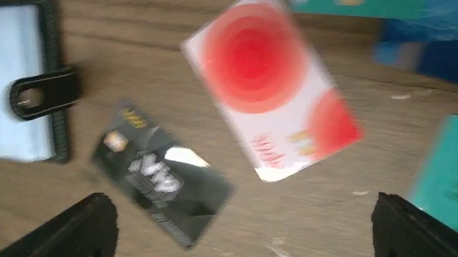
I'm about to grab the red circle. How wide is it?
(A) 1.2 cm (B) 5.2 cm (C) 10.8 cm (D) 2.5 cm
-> B
